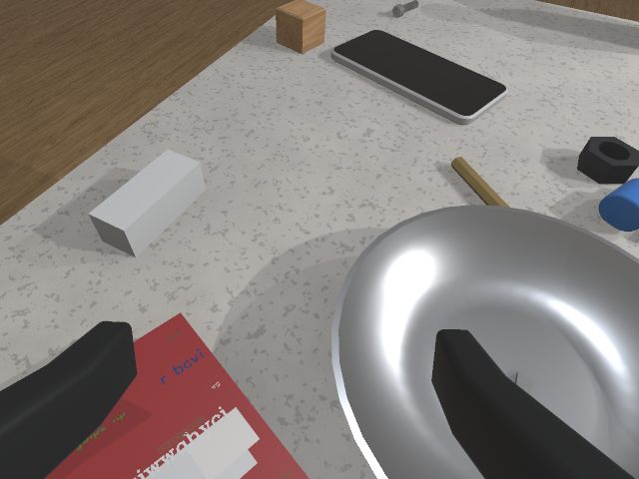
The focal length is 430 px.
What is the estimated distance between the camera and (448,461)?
0.175m

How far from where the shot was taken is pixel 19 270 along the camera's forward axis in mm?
232

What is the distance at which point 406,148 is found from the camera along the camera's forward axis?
0.319 meters

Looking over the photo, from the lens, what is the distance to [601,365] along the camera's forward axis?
8.20 inches

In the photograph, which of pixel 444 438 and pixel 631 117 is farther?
pixel 631 117

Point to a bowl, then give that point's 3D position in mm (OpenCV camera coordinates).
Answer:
[514, 308], at (103, 37, 227)

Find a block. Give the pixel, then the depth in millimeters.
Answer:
(149, 203), 238 millimeters

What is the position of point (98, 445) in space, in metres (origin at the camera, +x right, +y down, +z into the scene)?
(-0.079, 0.074, 0.154)

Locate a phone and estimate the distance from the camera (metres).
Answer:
(421,76), 0.373 metres

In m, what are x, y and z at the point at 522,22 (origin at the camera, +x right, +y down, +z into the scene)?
(0.225, -0.240, 0.478)

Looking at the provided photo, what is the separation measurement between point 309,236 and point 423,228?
0.224 feet

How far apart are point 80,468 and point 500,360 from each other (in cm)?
18.1

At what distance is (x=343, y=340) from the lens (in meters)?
0.184

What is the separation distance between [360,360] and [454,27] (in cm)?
41.0

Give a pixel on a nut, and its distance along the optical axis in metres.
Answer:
(606, 166), 0.294 metres

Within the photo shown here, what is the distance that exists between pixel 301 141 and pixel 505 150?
15.3 centimetres

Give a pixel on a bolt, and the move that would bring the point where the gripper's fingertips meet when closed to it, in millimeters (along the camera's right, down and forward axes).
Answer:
[403,9], offset (100, -278, 345)

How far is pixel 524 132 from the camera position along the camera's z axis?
0.340 m

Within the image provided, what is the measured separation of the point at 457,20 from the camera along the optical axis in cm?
47.2

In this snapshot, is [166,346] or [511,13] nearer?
[166,346]

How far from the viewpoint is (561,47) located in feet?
1.449
